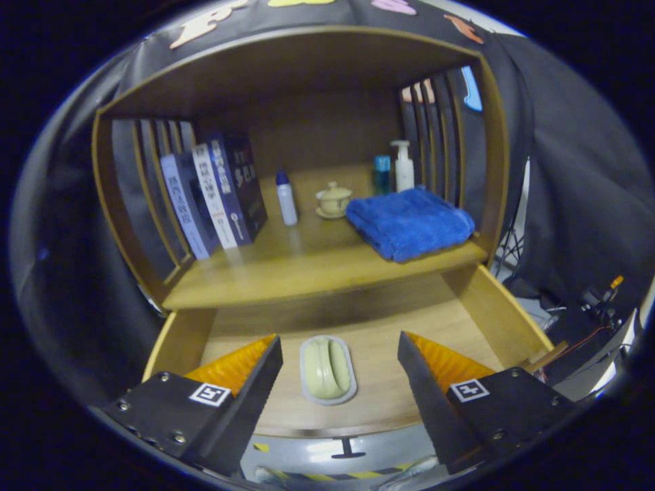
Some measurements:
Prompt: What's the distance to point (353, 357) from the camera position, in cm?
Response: It's about 30.4 centimeters away.

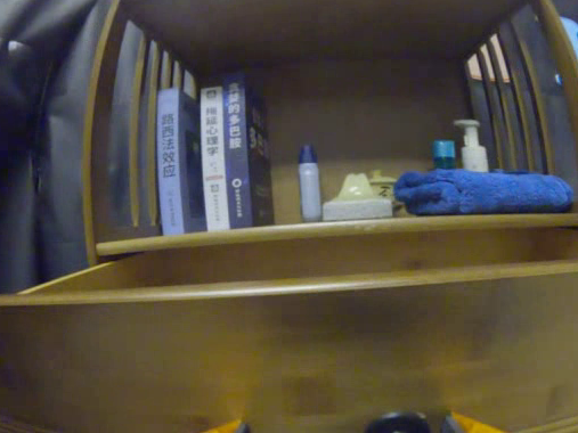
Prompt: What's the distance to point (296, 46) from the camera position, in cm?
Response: It's about 62.5 centimeters away.

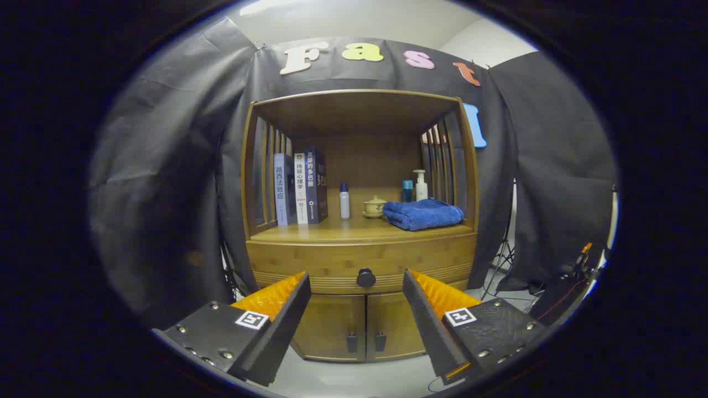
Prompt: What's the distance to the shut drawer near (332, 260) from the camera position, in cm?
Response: It's about 35.6 centimeters away.

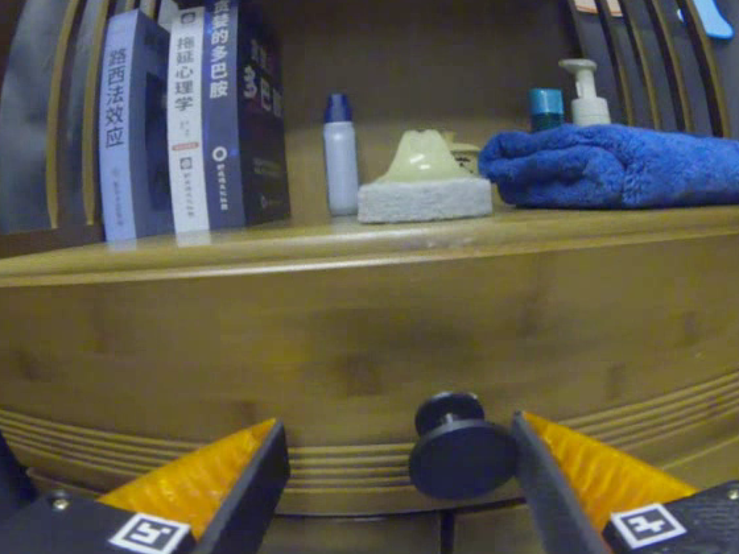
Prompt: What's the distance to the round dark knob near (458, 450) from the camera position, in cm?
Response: It's about 12.6 centimeters away.

